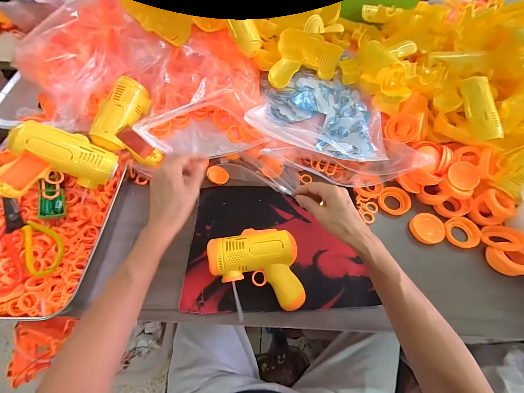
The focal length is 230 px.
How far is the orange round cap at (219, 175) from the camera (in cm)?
47.8
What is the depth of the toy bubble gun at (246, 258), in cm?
36.5
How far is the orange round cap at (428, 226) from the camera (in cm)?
43.6
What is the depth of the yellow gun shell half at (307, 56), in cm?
45.2
